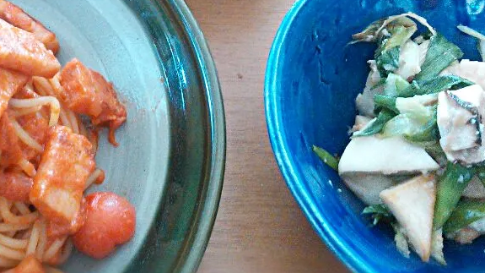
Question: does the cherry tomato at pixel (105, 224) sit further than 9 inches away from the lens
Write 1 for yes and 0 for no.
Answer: 1

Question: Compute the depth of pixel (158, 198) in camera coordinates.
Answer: about 33.0 centimetres

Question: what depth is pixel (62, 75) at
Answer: about 35.3 centimetres

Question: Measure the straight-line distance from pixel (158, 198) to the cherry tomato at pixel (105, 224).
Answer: about 2.6 centimetres

